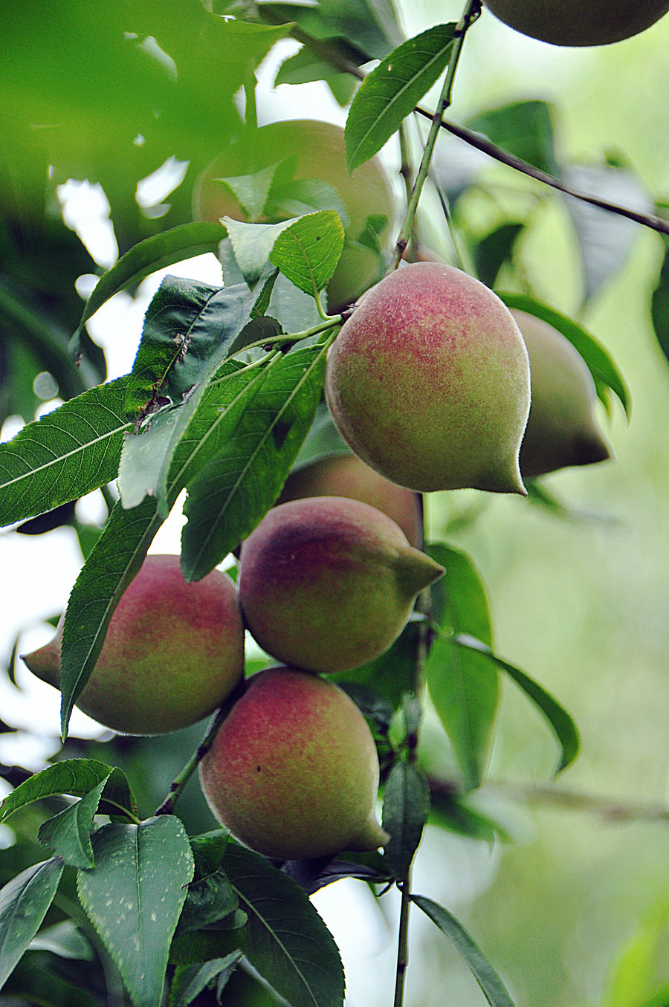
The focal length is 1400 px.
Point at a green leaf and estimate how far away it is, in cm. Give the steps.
Pixel: (101, 595)
Opposite edges: (62, 736), (149, 499)
Size in pixels = √((149 − 62)² + (736 − 499)²) = 252 px
Real size ≈ 6.6 cm
Distance from the camera = focal length × real size / size in pixels = 1400 × 6.6 / 252 = 36.7 cm
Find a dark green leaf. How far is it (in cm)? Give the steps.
Pixel: (461, 668)
Opposite edges: (451, 549), (473, 786)
Size in pixels = √((473 − 451)² + (786 − 549)²) = 238 px
Real size ≈ 9.0 cm
Distance from the camera = focal length × real size / size in pixels = 1400 × 9.0 / 238 = 52.9 cm
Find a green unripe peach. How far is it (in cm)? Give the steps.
Pixel: (432, 383)
Opposite edges: (394, 272), (468, 485)
Size in pixels = √((468 − 394)² + (485 − 272)²) = 225 px
Real size ≈ 5.6 cm
Distance from the camera = focal length × real size / size in pixels = 1400 × 5.6 / 225 = 34.8 cm
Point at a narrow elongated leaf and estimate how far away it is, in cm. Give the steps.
Pixel: (252, 459)
Opposite edges: (186, 576), (320, 345)
Size in pixels = √((320 − 186)² + (576 − 345)²) = 267 px
Real size ≈ 7.3 cm
Distance from the camera = focal length × real size / size in pixels = 1400 × 7.3 / 267 = 38.3 cm
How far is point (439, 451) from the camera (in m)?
0.348
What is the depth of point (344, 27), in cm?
45.6
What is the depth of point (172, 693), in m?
0.404
